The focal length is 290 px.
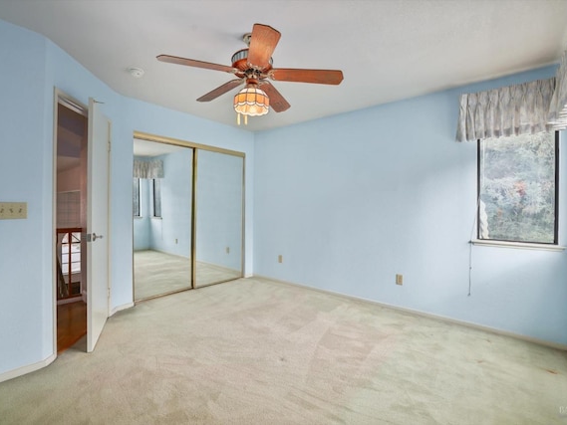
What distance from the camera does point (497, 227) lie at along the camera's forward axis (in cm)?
294

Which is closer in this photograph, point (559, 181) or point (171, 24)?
point (171, 24)

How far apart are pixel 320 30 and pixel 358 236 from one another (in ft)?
8.12

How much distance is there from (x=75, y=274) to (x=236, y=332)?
8.99ft

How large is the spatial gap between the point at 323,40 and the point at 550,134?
2.26m

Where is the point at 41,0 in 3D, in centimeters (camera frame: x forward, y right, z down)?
(172, -148, -130)

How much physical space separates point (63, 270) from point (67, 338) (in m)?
1.67

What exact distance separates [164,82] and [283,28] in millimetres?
1505

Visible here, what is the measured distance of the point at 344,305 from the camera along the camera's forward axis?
3624 mm

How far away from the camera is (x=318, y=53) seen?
2.36 m

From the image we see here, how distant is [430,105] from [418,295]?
2.13 m

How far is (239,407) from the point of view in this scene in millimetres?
1766

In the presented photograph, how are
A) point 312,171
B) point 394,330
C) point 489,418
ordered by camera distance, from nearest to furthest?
point 489,418, point 394,330, point 312,171

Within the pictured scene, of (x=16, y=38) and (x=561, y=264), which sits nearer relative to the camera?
(x=16, y=38)

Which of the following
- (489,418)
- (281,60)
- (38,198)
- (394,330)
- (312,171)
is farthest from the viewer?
(312,171)

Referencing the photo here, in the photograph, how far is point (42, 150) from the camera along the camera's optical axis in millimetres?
2102

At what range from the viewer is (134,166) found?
352 centimetres

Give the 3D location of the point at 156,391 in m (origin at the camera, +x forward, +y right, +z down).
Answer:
(1.89, -0.84, 1.19)

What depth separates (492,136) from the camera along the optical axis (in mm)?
2744

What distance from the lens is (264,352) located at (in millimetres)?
2425

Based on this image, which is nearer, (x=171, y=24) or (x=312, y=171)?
(x=171, y=24)

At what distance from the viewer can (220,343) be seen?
2.55m

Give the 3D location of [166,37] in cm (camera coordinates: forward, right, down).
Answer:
(213, -87, -131)
